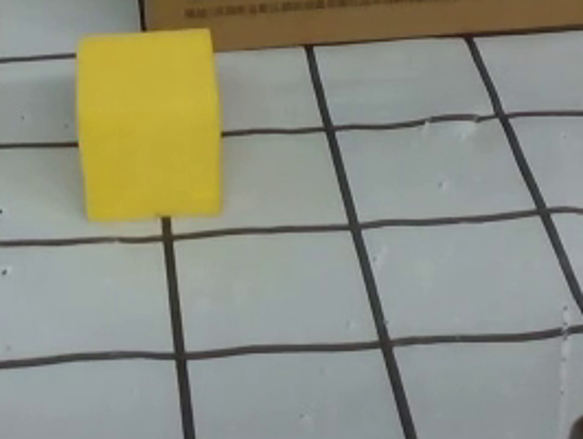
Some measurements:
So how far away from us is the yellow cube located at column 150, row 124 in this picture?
From the viewpoint of this photo, the yellow cube located at column 150, row 124 is 32.8 cm away.
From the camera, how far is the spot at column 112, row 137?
The spot at column 112, row 137 sits 32.9 cm from the camera.
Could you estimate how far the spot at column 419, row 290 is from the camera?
The distance between the lens and the spot at column 419, row 290 is 33.5 cm.
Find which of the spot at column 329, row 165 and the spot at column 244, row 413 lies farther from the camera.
Checking the spot at column 329, row 165 against the spot at column 244, row 413, the farther from the camera turns out to be the spot at column 329, row 165.
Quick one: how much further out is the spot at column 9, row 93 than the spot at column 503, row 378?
The difference in camera distance, the spot at column 9, row 93 minus the spot at column 503, row 378, is 7.1 cm.
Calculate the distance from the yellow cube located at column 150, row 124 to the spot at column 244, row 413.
The distance of the yellow cube located at column 150, row 124 from the spot at column 244, row 413 is about 7.6 cm.
